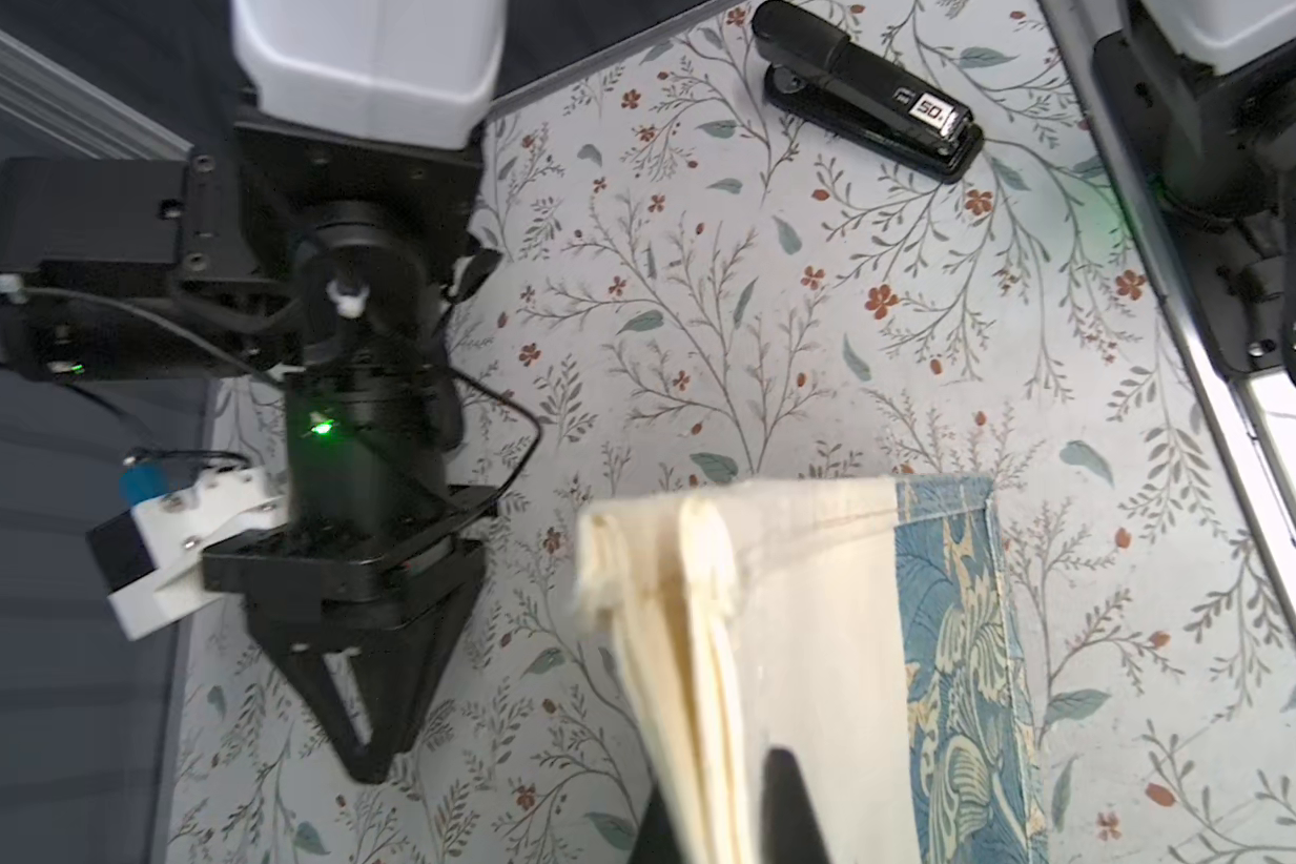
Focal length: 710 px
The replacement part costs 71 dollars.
how long the black stapler located at (867,90) is?
15.3 centimetres
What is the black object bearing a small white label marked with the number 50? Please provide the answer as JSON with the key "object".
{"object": "stapler"}
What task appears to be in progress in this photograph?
Handling or folding a cloth
please estimate depth for the black stapler located at (867,90)
41.4 centimetres
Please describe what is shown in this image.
A gripper holds a cream fabric item with a blue patterned border above a floral-patterned surface, with a black robotic arm on the left and a black stapler near the top.
I'm about to grab the black stapler located at (867,90). How wide is it?
5.6 centimetres
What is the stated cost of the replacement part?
The replacement part costs 71 dollars.
